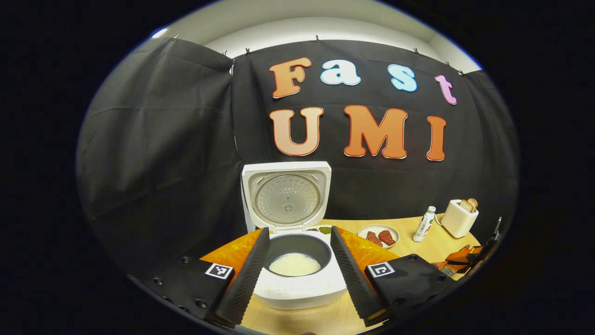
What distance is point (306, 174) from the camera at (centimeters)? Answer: Its depth is about 37.4 cm.
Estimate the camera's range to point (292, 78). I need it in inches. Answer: Its depth is about 30.9 in.
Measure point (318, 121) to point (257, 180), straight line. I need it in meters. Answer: I get 0.579 m.
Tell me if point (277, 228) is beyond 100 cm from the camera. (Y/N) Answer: N.
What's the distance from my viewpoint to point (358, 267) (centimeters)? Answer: Looks like 7.1 cm.
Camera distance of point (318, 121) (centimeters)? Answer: Looks like 78.7 cm.
